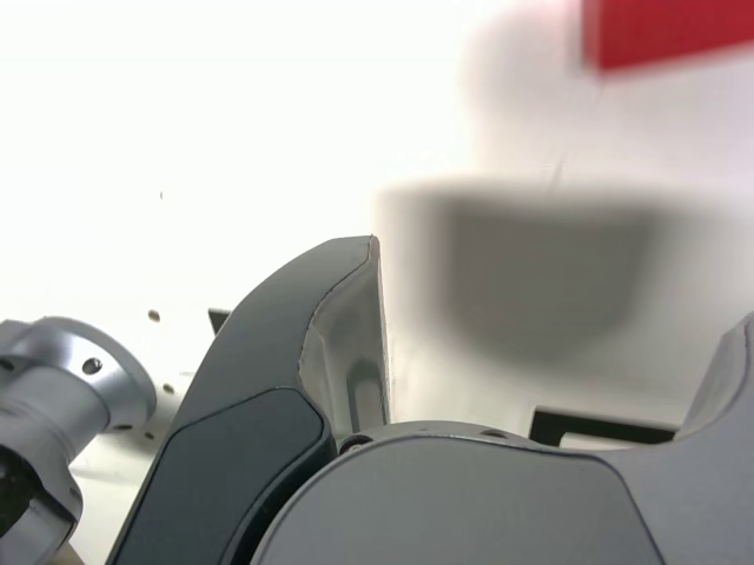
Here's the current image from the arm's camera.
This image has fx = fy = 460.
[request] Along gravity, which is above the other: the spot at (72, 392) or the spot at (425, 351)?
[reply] the spot at (72, 392)
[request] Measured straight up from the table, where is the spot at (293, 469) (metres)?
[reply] 0.155 m
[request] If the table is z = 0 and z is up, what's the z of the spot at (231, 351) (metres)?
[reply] 0.135 m
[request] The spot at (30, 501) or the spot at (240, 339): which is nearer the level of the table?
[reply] the spot at (30, 501)
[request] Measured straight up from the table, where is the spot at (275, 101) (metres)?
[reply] 0.000 m
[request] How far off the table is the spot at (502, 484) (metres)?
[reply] 0.154 m
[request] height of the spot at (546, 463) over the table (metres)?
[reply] 0.151 m
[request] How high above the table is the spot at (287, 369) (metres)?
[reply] 0.138 m
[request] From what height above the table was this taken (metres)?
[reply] 0.190 m
